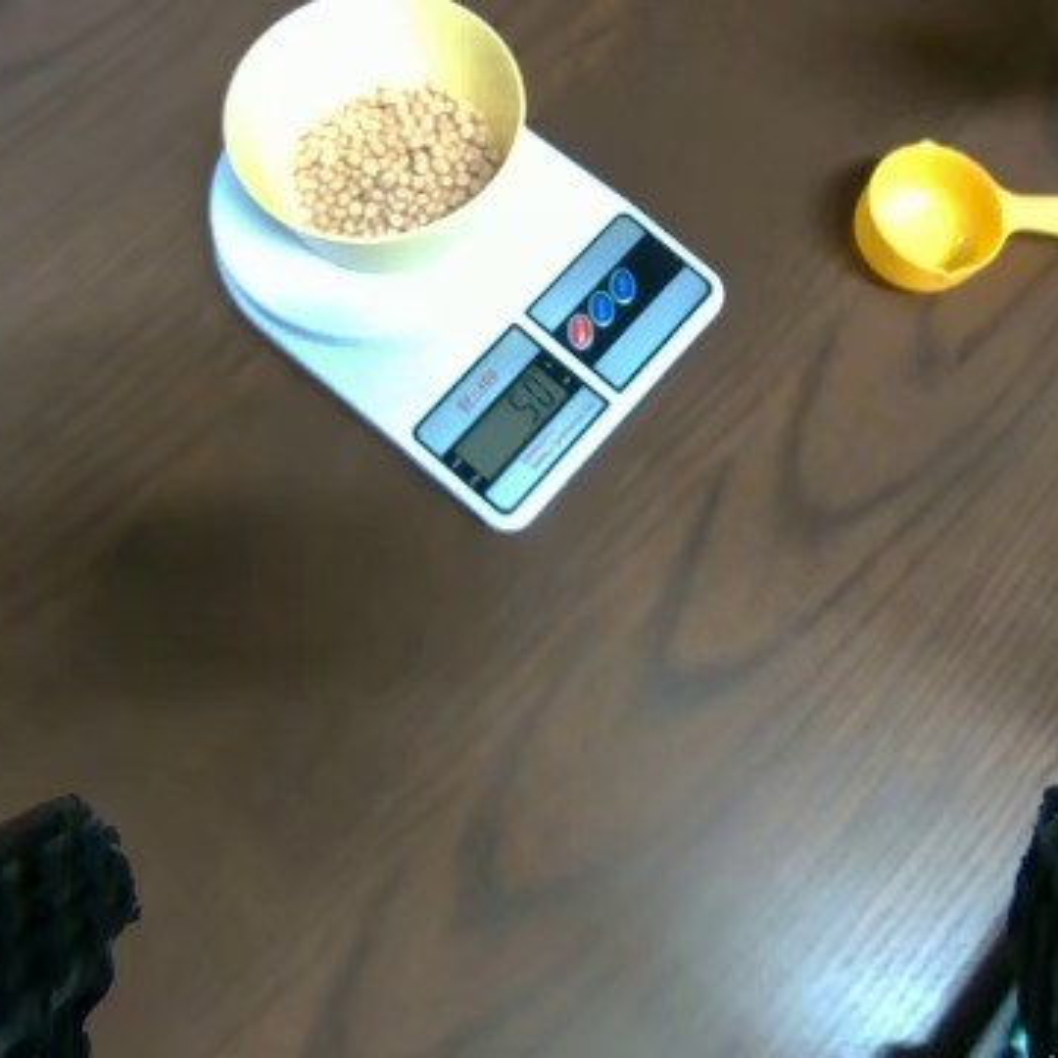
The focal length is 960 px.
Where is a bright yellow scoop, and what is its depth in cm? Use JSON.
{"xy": [936, 216], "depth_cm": 43.6}
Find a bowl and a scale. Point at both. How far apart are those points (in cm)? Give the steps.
Bowl: pixel (368, 57), depth ≈ 40.6 cm
Scale: pixel (498, 351), depth ≈ 41.3 cm
Gap in the image plane ≈ 13.6 cm
Depth gap = 41.3 − 40.6 = 0.7 cm
Straight-line distance = √(gap in the image plane² + depth gap²) = √(13.6² + 0.7²) = 13.6 cm
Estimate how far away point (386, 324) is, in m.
0.41
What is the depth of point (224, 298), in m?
0.45
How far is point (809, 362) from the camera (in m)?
0.43
